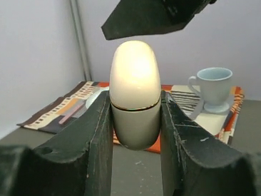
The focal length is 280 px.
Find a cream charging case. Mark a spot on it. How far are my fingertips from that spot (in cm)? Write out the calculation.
Where the fingertips would meet: at (137, 98), depth ≈ 14.9 cm
Cream charging case: at (135, 91), depth ≈ 11.7 cm
Ahead = object depth - fingertip depth = 11.7 - 14.9 = -3.2 cm
Right of the fingertips ≈ -0.1 cm
Down from the fingertips ≈ -0.7 cm
Straight-line distance = sqrt(ahead^2 + right^2 + down^2) = sqrt((-3.2)^2 + (-0.1)^2 + (-0.7)^2) = 3.3 cm
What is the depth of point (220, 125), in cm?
64.1
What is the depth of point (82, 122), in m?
0.102
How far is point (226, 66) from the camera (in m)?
0.813
